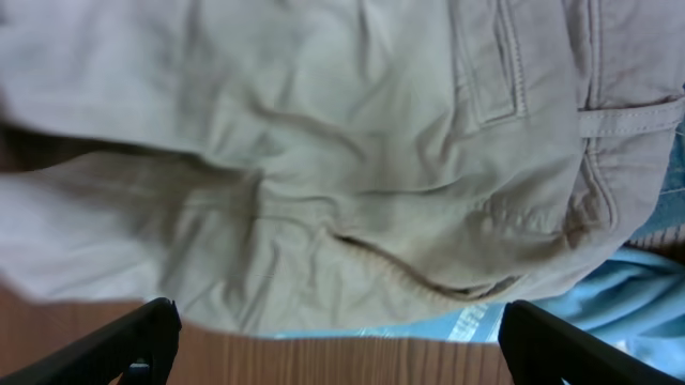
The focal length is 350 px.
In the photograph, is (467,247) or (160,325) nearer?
(160,325)

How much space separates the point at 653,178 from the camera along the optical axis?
6.08 inches

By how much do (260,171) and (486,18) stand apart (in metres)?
0.144

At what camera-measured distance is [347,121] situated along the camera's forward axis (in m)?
0.191

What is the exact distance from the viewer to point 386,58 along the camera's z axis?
17.5 cm

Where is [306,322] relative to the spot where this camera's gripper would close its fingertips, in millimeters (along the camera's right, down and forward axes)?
(-21, 49, 126)

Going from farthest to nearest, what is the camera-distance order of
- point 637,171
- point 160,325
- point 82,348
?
point 637,171 > point 160,325 > point 82,348

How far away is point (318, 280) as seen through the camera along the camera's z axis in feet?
0.708

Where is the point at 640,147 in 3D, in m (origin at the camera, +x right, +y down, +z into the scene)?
(0.133, -0.019, 0.152)

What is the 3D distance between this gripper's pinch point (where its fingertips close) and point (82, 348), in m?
0.057

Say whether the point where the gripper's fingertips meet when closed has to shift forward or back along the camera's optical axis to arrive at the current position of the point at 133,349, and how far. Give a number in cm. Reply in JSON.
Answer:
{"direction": "back", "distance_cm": 1.9}

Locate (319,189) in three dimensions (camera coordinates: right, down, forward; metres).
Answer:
(-0.012, -0.001, 0.207)

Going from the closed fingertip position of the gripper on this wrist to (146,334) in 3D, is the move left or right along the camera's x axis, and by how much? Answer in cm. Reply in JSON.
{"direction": "left", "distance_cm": 4.5}

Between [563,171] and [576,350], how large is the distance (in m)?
0.117

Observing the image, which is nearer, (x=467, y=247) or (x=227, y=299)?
(x=467, y=247)

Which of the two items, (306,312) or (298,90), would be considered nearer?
(298,90)

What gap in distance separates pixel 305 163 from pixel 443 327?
140mm

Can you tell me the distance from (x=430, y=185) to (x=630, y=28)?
106 mm

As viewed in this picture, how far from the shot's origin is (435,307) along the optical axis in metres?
0.196

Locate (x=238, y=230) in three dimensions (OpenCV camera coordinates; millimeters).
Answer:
(-64, 25, 219)

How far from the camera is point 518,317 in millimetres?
86

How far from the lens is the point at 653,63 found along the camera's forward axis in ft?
0.474

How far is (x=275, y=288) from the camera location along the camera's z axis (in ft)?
0.720

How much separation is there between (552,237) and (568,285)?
0.035m

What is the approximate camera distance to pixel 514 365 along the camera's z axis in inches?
3.46

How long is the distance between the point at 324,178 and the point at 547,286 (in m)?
0.132

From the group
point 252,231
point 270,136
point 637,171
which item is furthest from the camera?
point 252,231
